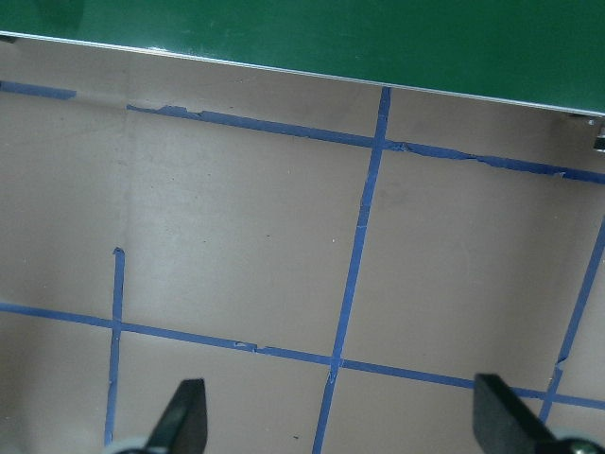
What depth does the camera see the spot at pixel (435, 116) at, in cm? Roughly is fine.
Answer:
Approximately 42 cm.
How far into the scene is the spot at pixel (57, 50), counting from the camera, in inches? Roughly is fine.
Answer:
Approximately 17 in.
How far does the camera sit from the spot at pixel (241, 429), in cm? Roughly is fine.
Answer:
Roughly 51 cm.
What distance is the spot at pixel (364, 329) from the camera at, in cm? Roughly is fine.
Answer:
I'd estimate 47 cm.
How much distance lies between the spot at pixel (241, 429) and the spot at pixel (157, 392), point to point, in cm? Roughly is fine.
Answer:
11 cm or so.
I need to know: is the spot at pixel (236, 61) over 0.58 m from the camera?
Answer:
no
